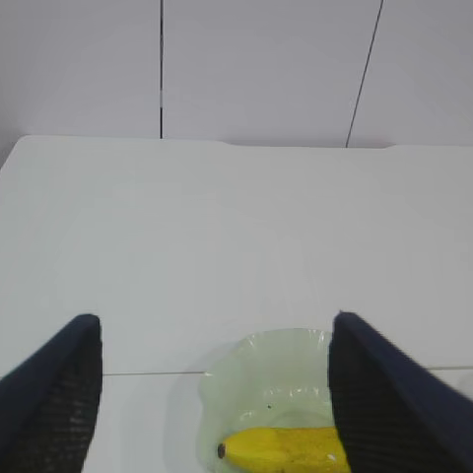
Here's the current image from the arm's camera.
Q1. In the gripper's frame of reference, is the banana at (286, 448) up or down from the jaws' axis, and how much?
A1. 25.6 cm down

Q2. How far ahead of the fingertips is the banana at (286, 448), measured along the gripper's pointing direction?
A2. ~21.5 cm

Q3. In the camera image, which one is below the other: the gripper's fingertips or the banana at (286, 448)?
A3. the banana at (286, 448)

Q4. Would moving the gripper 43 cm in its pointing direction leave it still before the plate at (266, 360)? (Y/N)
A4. N

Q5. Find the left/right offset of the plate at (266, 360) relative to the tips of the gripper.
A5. 5.5 cm to the right

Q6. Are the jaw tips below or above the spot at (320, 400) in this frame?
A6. above

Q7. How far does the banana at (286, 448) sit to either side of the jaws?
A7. 6.3 cm to the right

